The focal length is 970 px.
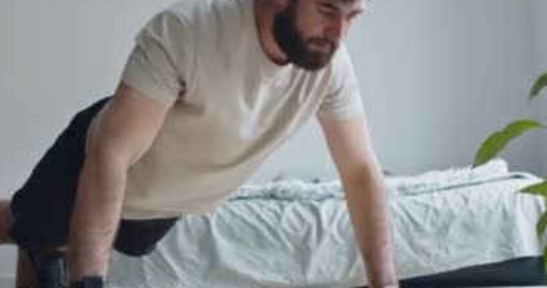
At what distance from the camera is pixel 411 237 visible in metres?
3.64

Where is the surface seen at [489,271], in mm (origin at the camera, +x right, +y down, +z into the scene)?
(793, 470, 3630)

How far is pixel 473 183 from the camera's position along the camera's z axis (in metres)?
3.89

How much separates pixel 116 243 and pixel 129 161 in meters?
0.61

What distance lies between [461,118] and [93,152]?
377 cm

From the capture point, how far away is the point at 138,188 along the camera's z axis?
6.67 feet

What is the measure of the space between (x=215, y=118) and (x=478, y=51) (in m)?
3.65

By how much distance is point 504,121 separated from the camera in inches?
206

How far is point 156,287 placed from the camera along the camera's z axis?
3527 millimetres

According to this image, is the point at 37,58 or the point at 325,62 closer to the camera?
the point at 325,62

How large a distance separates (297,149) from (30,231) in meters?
2.96

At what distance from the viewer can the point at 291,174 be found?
5.01 m

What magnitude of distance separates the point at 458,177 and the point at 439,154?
1.26m

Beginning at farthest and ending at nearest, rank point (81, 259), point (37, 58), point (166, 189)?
1. point (37, 58)
2. point (166, 189)
3. point (81, 259)

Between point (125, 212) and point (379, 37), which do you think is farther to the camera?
point (379, 37)

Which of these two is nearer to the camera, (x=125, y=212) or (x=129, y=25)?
(x=125, y=212)

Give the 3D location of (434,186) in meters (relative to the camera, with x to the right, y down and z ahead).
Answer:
(0.63, 0.17, 3.86)

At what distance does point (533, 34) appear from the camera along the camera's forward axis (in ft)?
17.2

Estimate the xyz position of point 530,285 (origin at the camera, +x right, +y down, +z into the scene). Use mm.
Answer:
(950, 523, 3654)

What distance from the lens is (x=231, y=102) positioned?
6.04 ft

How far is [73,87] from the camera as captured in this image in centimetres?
472

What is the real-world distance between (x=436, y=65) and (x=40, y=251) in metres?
3.38

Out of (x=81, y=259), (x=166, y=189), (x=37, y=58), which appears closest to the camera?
(x=81, y=259)
